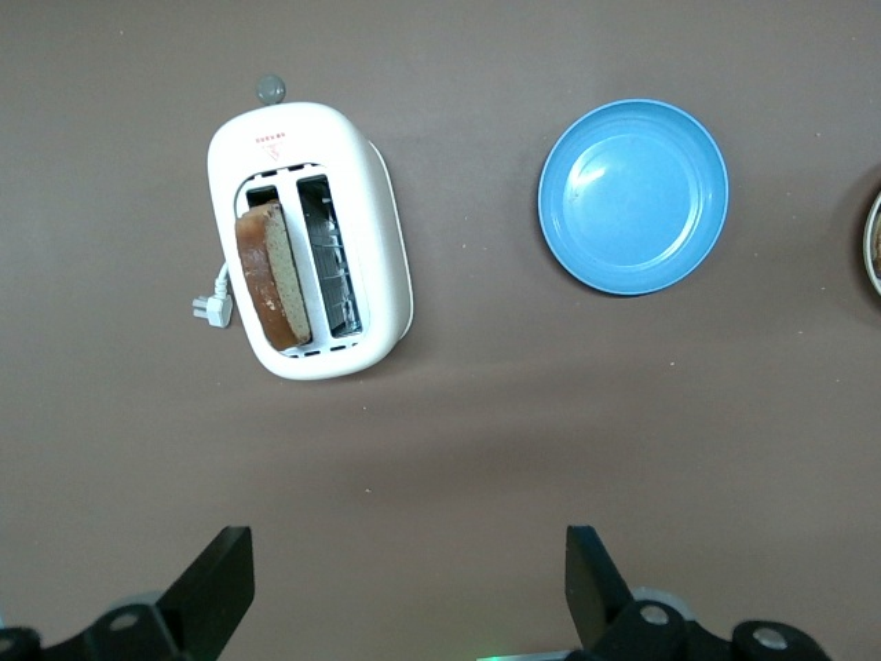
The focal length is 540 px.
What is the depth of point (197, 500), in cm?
63.3
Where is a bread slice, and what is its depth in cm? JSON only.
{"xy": [262, 233], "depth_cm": 36.5}
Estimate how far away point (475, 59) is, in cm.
55.3
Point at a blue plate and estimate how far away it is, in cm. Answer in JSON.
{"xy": [635, 178], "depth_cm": 56.4}
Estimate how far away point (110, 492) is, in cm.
63.2
